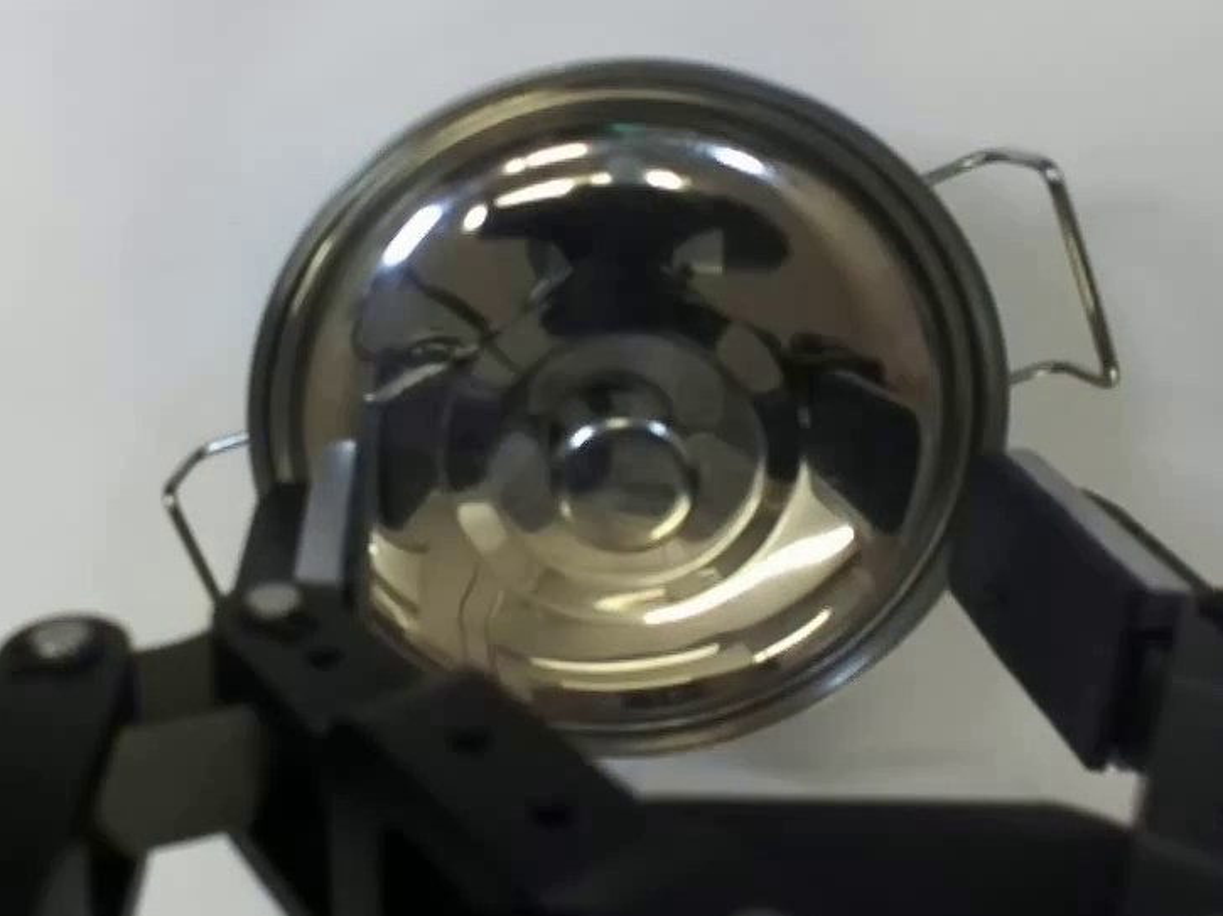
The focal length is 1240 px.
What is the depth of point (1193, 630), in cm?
11.8
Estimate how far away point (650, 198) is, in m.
0.16
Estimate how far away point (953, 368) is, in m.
0.17
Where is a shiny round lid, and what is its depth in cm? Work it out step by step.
Position in the image: (628, 316)
Opposite edges: (314, 223), (936, 541)
Apparent size = √((936 − 314)² + (541 − 223)²) = 699 px
Real size ≈ 9.7 cm
Depth = focal length × real size ÷ apparent size = 1240 × 9.7 ÷ 699 = 17.2 cm
